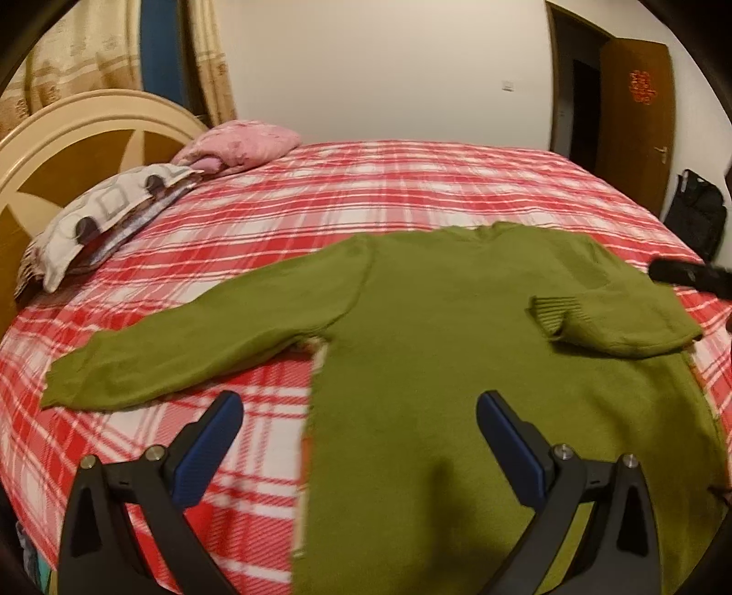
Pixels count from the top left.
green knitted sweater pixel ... x=449, y=329
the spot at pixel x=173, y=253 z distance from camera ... 37.9 cm.
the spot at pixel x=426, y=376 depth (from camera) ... 17.8 cm.
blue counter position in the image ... Not in view.
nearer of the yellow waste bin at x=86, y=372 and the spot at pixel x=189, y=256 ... Not visible.
